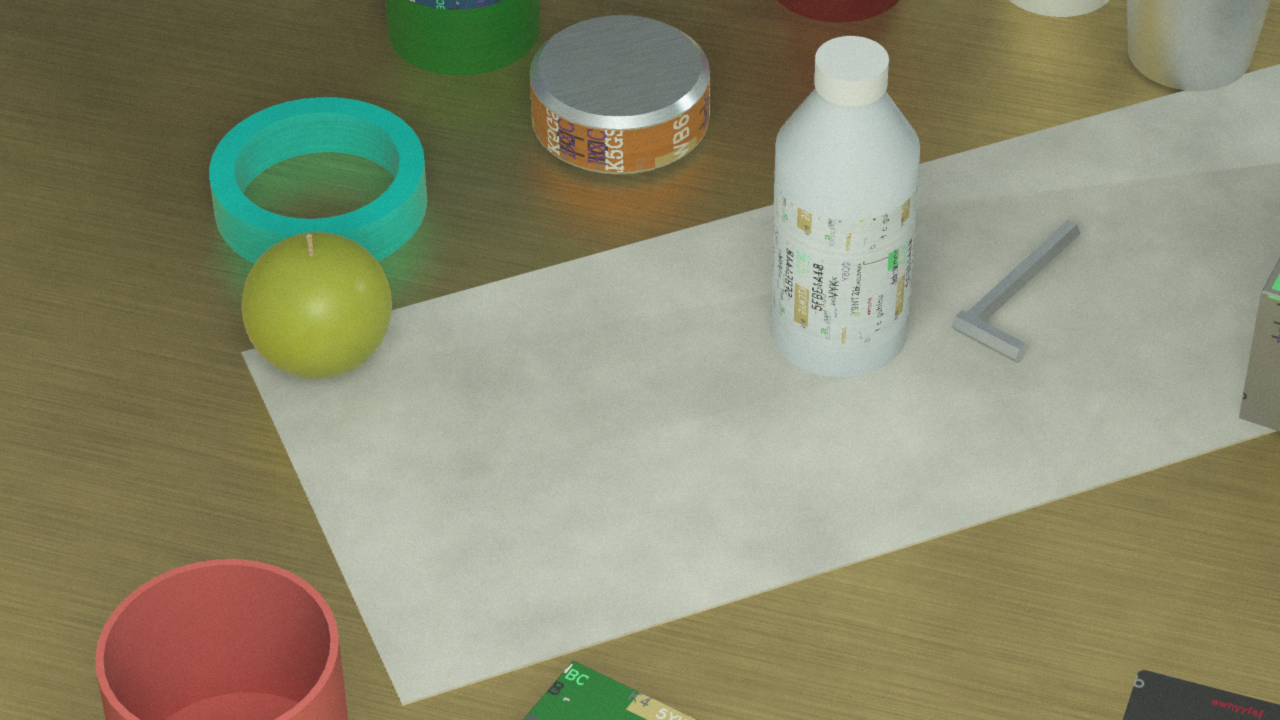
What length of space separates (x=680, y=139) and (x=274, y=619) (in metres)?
0.366

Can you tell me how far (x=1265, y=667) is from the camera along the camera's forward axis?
3.974 feet

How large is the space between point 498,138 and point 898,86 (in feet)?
0.644

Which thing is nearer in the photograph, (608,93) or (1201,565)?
(1201,565)

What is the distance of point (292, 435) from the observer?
51.52 inches

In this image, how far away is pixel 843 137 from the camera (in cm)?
125.3

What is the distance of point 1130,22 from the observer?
147.3 centimetres

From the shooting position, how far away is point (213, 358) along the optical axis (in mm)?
1346

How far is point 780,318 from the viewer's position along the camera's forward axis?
52.32 inches

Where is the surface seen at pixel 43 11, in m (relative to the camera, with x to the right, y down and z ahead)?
(-0.299, -0.175, 1.529)

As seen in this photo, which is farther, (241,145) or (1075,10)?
(1075,10)

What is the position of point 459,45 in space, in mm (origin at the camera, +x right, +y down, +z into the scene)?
(-87, -152, 1476)

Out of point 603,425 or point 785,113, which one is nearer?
point 603,425

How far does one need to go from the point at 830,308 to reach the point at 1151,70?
0.871ft

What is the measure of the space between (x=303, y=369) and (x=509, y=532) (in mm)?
120

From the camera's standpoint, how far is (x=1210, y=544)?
125.9 cm

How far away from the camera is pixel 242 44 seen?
1.508 m

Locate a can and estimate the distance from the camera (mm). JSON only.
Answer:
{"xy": [620, 94], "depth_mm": 1421}
